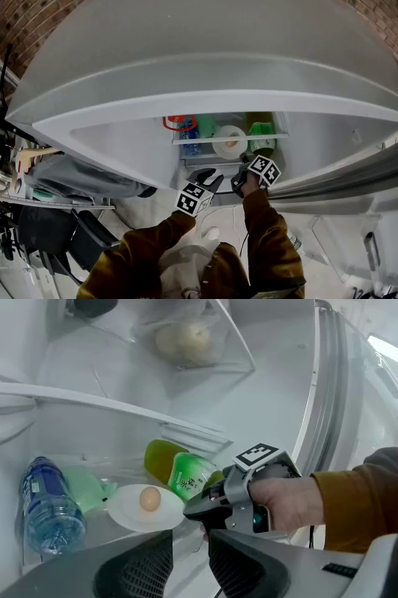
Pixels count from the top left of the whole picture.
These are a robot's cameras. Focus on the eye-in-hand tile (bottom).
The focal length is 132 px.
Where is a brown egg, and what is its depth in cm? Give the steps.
Location: (148, 498)
Opposite edges: (150, 487), (150, 512)
Size in the image = 512 - 487 = 25 px
Real size ≈ 4.7 cm
Depth = focal length × real size / size in the image = 132 × 4.7 / 25 = 24.8 cm
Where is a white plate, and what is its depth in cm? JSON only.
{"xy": [126, 513], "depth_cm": 20.4}
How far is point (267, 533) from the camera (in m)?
0.113
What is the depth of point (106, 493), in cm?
22.1
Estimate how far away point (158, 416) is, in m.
0.137
